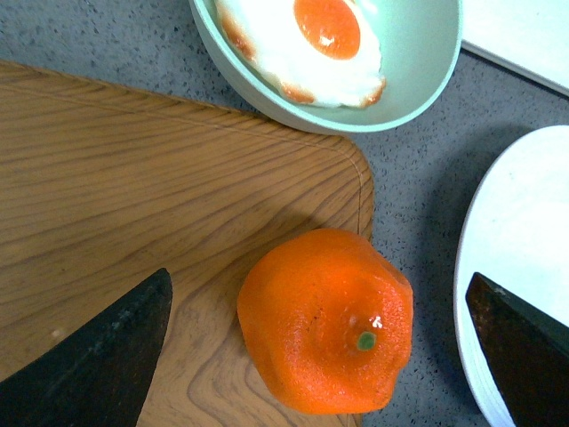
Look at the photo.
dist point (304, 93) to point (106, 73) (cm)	9.3
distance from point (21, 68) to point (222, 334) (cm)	13.9
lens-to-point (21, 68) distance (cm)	14.2
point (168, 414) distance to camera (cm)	15.2
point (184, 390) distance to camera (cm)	15.5
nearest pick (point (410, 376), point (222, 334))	point (222, 334)
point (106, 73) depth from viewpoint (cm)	16.3
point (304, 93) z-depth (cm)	16.8
